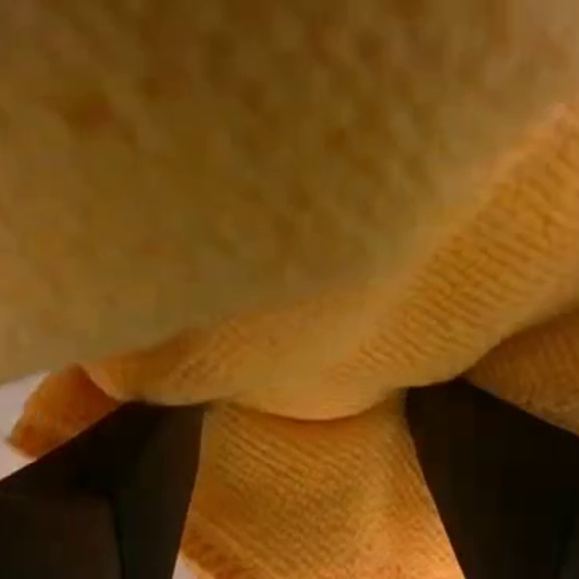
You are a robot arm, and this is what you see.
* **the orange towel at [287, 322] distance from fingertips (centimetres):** 3.3
